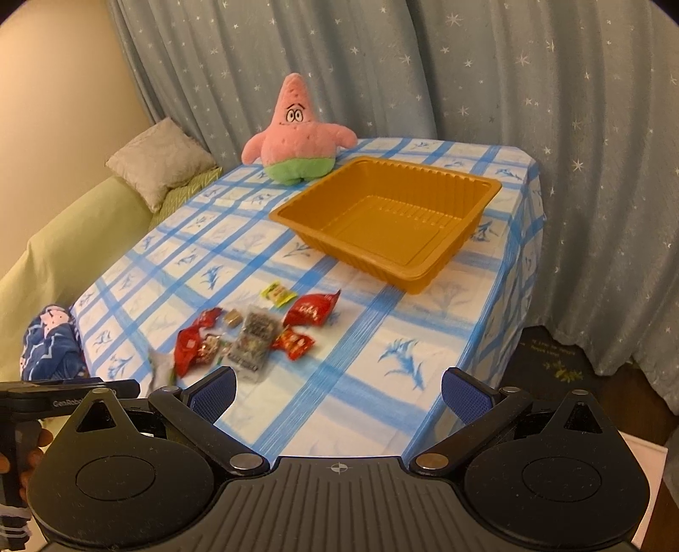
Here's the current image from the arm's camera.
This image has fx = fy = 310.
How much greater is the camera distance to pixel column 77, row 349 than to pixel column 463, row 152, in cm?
21.7

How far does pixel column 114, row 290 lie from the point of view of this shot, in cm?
58.0

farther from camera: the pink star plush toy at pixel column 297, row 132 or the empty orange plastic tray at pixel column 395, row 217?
pink star plush toy

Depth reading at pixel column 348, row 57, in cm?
77.5

